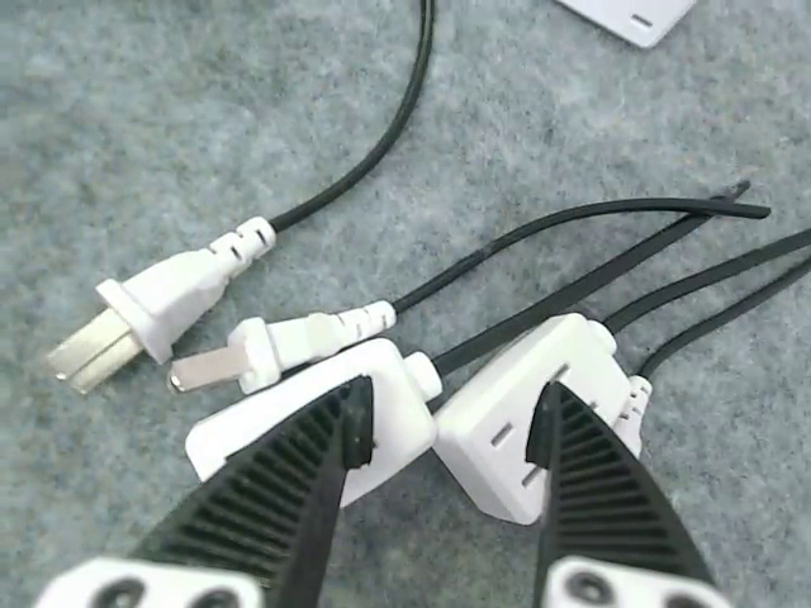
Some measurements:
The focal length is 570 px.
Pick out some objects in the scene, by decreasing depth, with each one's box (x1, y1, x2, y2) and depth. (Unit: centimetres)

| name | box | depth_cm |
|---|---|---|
| black power cord | [639, 257, 811, 379] | 18.3 |
| black power cord | [393, 182, 770, 314] | 18.0 |
| black power cord | [603, 229, 811, 334] | 16.9 |
| black power cord | [433, 215, 711, 376] | 16.2 |
| white power plug | [613, 376, 653, 459] | 15.3 |
| white power plug | [435, 314, 632, 524] | 12.9 |
| white power plug | [186, 338, 442, 507] | 12.8 |
| white power plug | [169, 300, 397, 394] | 11.8 |
| white power plug | [47, 217, 276, 394] | 11.2 |

